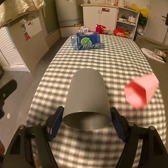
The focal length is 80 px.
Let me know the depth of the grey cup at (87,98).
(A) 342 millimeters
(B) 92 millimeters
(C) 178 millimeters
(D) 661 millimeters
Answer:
(B)
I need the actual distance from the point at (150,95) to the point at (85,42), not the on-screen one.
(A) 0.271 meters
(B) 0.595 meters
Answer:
(A)
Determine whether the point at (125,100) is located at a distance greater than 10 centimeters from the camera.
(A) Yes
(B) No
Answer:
(A)
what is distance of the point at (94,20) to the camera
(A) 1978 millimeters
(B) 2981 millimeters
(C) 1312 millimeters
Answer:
(C)
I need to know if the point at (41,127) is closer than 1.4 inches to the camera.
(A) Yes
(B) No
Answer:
(B)
